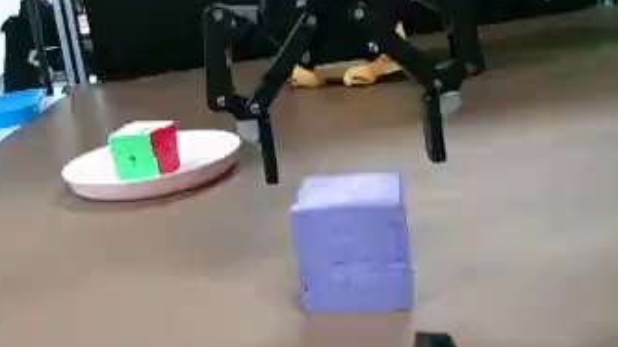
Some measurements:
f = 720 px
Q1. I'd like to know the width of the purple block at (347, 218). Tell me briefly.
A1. A grasp on the purple block at (347, 218) requires a jaw opening of about 5.9 cm.

